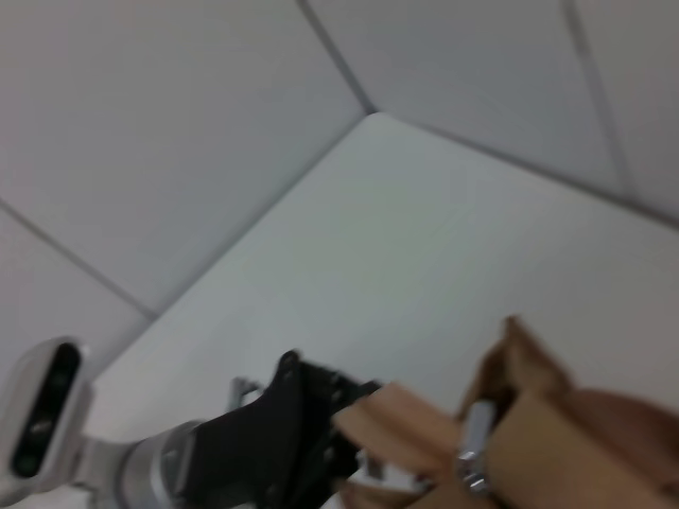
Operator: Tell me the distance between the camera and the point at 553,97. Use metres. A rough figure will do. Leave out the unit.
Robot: 0.54
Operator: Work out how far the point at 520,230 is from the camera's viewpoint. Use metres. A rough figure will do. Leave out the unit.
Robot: 0.61
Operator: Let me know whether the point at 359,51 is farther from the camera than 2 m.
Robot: no
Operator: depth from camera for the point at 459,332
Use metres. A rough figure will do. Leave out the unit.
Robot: 0.57
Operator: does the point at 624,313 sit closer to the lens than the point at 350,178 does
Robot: yes
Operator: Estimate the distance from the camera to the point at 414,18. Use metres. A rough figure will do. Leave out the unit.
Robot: 0.61
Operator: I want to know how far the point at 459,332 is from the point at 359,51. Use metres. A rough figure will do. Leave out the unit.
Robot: 0.37
